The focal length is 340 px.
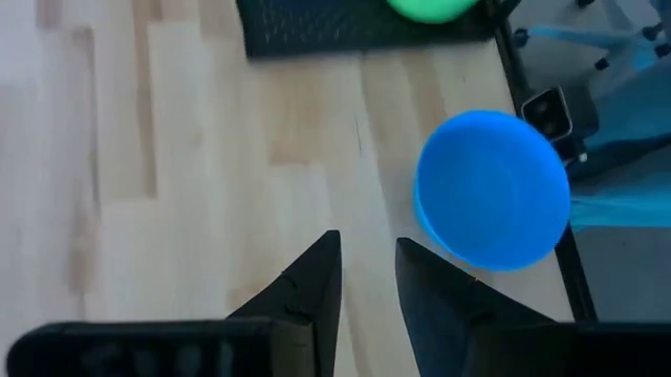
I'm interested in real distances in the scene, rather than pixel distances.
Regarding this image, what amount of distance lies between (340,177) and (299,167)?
0.035 metres

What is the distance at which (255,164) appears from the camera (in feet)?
0.913

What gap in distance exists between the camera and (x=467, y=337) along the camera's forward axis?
2.40 inches

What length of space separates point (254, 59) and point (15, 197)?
21.2 cm

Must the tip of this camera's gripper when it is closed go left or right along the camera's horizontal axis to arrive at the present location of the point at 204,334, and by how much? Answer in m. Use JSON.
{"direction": "left", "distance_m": 0.024}

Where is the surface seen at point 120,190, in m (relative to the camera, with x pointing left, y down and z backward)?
(0.170, -0.001, -0.262)

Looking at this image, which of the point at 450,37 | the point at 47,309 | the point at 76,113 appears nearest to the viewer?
the point at 47,309

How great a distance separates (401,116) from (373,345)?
19.2 centimetres

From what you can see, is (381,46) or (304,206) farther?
(381,46)

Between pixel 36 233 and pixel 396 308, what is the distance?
278mm

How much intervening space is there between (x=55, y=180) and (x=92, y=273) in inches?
3.11

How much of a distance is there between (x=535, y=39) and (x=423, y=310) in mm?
368

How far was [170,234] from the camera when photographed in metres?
0.260

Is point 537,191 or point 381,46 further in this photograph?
point 381,46

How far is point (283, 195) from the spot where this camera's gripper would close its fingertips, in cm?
17.6

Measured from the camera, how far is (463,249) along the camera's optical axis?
0.258m

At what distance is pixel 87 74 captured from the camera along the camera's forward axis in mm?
278

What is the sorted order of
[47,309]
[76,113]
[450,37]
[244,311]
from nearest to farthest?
[244,311] < [47,309] < [76,113] < [450,37]

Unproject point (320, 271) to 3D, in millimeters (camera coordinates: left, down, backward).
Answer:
(4, 19, -79)

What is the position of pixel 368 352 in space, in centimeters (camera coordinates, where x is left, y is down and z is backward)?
(-2.3, 12.3, -25.8)

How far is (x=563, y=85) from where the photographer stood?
0.265 meters

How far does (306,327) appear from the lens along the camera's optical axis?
58 mm

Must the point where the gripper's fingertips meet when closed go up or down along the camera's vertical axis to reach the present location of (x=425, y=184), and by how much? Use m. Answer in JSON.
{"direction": "up", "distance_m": 0.024}

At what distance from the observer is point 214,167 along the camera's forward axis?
10.80 inches

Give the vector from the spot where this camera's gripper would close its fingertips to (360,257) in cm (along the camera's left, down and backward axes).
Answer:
(-0.7, 3.4, -16.3)

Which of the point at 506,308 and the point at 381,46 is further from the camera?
the point at 381,46

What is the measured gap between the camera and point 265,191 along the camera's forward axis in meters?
0.275
